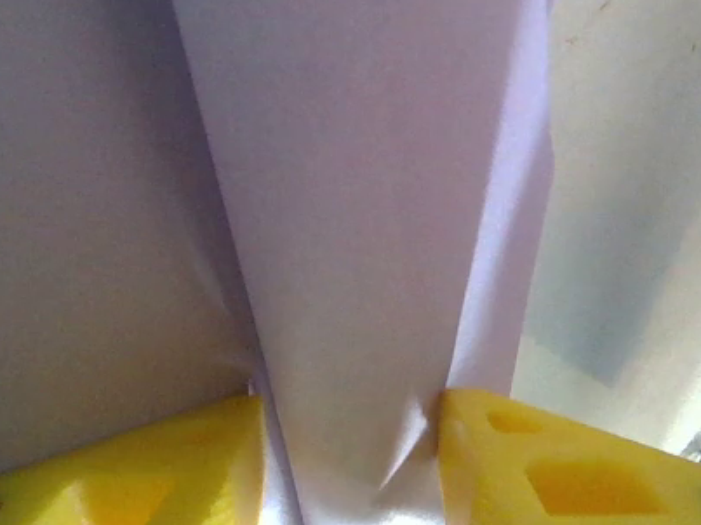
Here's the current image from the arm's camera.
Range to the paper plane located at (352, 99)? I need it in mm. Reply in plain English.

Relative to the camera, the paper plane located at (352, 99) sits at a depth of 75 millimetres.

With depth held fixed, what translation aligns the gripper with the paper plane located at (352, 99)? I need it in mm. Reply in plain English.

In the plane at right angles to the fingers, the tool must move to align with the paper plane located at (352, 99) by 1 millimetre right and 46 millimetres up.

